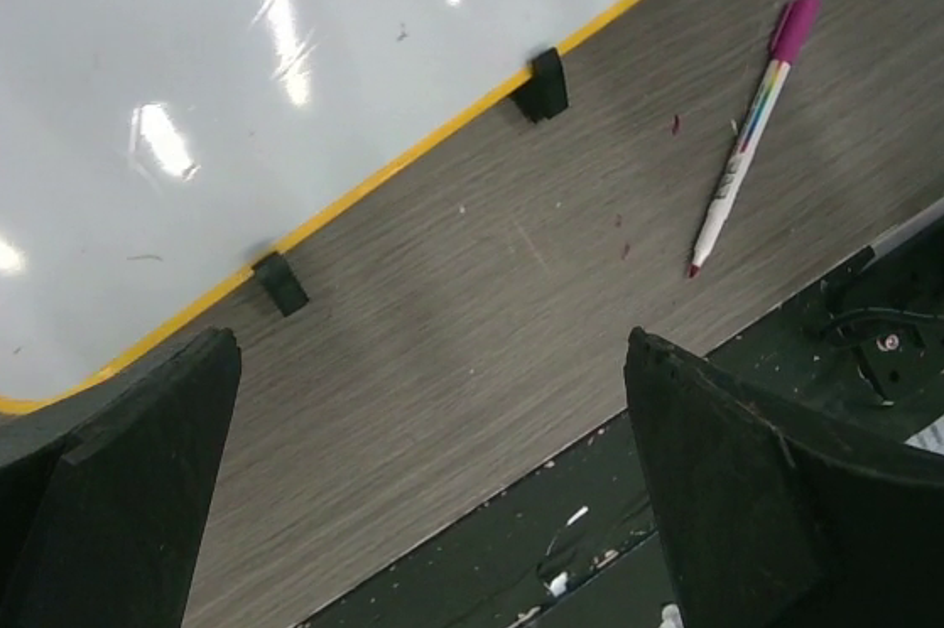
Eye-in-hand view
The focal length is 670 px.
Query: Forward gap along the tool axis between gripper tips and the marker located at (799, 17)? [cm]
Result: Around 25 centimetres to go.
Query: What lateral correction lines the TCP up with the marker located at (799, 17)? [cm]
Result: Should be 20 centimetres right.
